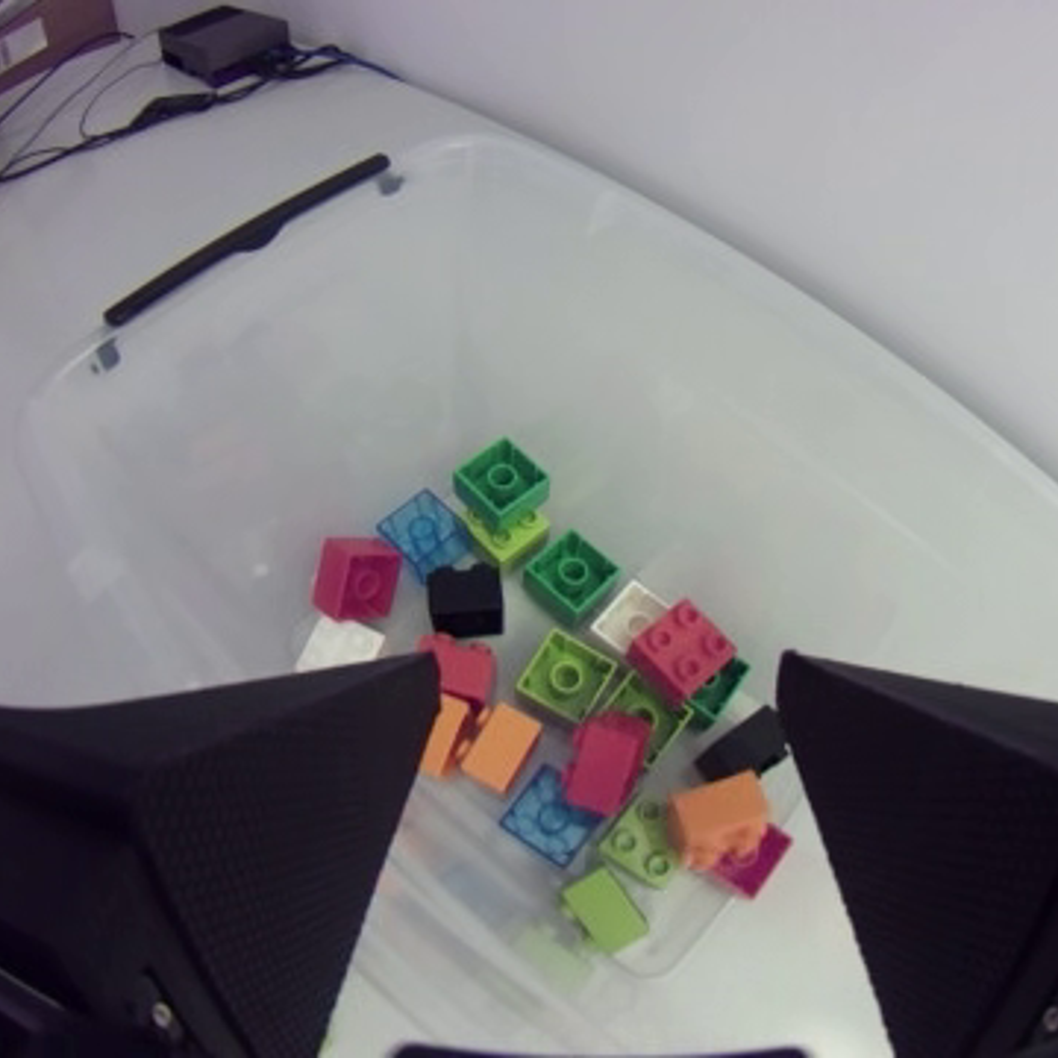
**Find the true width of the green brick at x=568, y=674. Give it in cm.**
3.2 cm

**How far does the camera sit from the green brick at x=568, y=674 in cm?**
27.4 cm

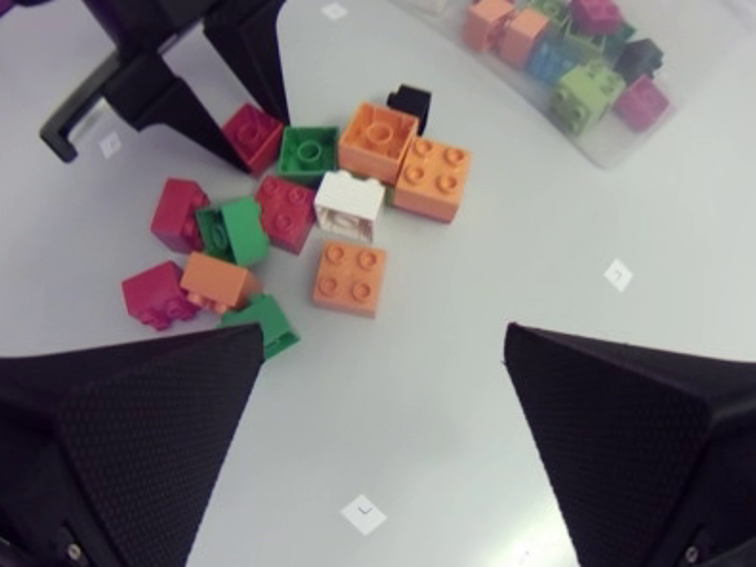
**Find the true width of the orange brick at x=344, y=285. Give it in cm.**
3.2 cm

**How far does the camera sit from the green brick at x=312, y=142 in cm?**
23.8 cm

